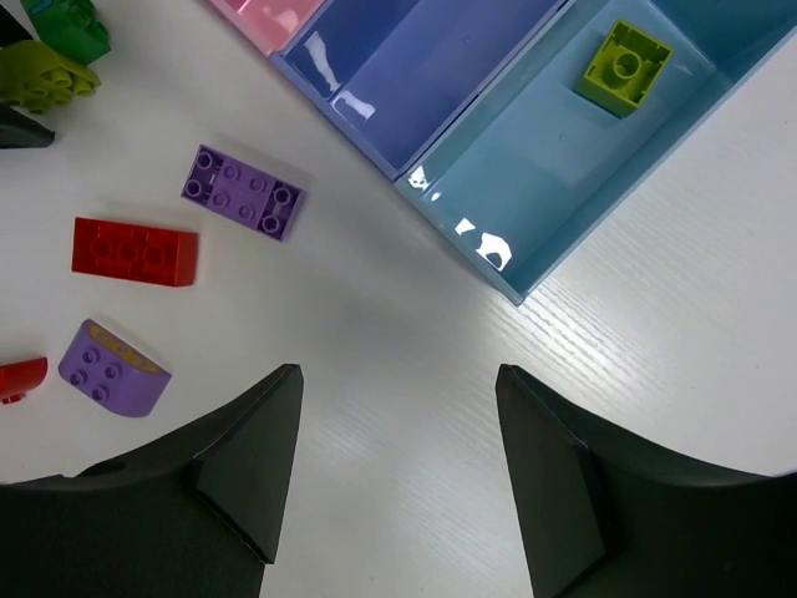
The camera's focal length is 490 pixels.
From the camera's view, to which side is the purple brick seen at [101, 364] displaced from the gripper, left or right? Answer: left
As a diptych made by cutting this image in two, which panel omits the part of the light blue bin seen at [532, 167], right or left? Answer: left
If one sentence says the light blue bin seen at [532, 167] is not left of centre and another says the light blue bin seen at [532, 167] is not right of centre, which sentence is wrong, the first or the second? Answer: the second
